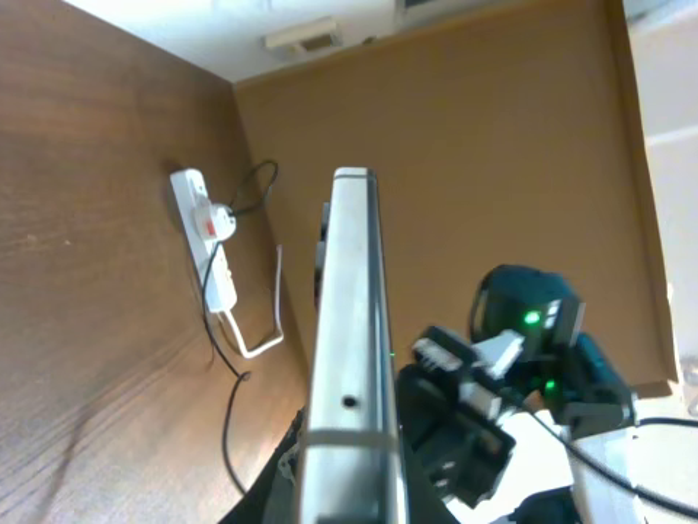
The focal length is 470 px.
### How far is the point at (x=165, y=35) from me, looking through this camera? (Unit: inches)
27.0 in

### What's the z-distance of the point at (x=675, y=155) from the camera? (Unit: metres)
2.537 m

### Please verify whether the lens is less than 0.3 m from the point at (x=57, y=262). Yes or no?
no

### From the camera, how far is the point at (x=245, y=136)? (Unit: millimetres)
1061 mm

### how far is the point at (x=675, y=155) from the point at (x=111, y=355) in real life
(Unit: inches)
117.0 in

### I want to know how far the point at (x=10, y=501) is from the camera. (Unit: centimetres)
32.7 cm

